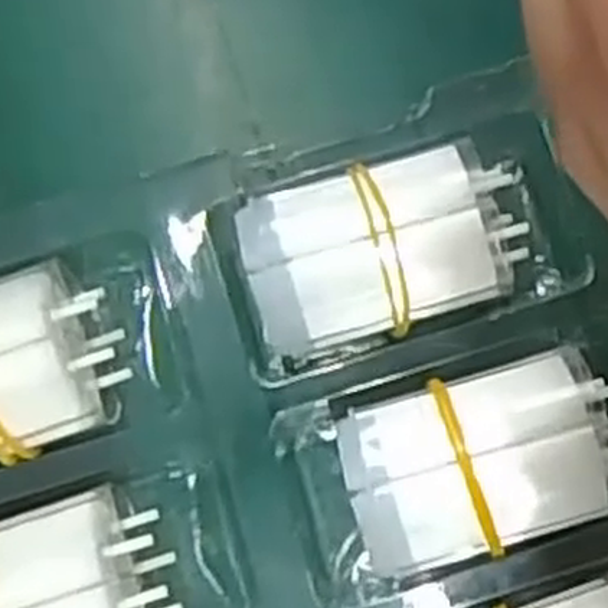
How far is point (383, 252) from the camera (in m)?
0.249
